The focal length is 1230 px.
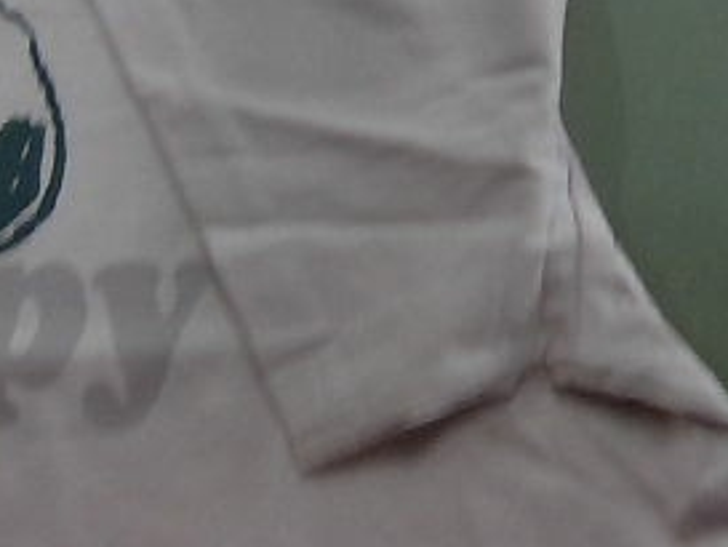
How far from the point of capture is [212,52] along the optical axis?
344 millimetres

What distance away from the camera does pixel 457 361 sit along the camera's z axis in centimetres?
31.6

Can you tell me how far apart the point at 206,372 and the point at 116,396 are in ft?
0.085

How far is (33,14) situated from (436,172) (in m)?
0.130

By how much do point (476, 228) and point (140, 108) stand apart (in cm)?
10.2

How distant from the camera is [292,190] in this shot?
0.332m

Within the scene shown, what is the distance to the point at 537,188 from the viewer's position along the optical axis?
1.043 feet

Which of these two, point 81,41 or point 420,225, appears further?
point 81,41

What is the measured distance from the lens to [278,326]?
327 millimetres

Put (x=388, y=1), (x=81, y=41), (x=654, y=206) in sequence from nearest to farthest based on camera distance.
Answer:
(x=654, y=206) → (x=388, y=1) → (x=81, y=41)

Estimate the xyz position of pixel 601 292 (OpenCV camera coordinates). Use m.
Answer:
(0.060, 0.005, 0.310)

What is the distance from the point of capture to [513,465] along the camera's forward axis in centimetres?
31.0

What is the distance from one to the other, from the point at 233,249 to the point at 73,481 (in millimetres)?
73

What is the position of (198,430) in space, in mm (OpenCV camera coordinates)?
(-42, 40, 331)

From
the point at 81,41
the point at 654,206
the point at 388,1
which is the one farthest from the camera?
the point at 81,41

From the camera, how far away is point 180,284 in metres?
0.337

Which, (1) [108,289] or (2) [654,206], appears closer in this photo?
(2) [654,206]

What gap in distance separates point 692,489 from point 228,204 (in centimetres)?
14.1

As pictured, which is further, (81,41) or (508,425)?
(81,41)

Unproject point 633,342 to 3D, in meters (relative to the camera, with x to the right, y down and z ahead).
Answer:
(0.067, 0.017, 0.306)

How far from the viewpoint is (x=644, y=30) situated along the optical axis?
316 mm

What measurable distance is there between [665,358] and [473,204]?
6.3 cm

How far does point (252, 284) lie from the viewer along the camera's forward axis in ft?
1.083
